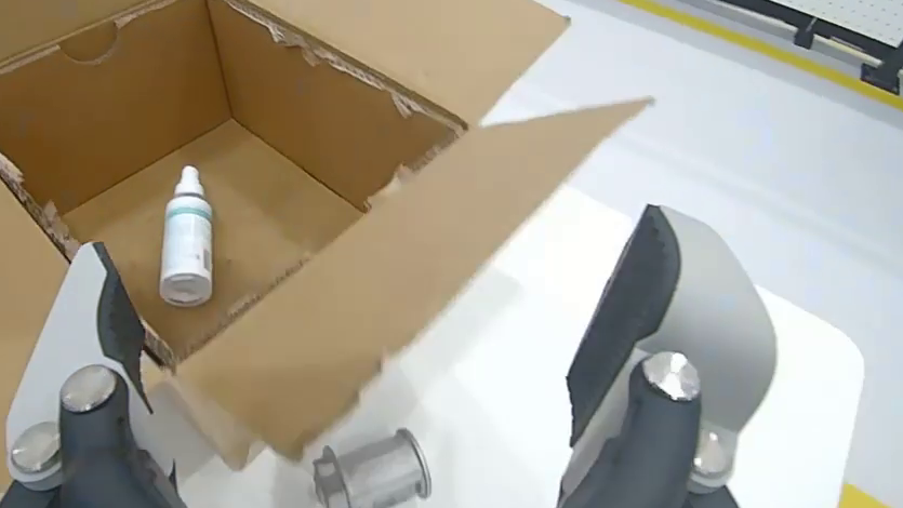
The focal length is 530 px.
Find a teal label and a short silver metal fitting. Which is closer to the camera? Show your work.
Teal label: pixel (186, 250), depth ≈ 40.5 cm
Short silver metal fitting: pixel (369, 483), depth ≈ 31.7 cm
Compare the depths: 31.7 < 40.5
Answer: short silver metal fitting
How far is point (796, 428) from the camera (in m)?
0.387
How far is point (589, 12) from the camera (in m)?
1.978
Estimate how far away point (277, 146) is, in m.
0.544
